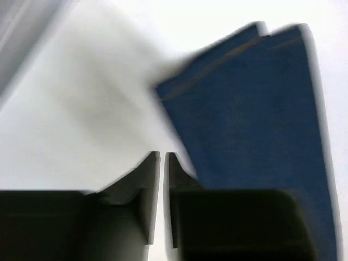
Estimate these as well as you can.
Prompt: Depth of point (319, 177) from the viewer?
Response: 0.293m

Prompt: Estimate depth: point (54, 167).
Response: 0.267m

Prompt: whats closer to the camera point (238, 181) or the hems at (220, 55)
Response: The hems at (220, 55)

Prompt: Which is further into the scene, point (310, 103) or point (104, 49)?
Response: Point (310, 103)

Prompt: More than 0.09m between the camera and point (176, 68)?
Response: Yes

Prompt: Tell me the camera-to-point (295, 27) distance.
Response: 0.210m

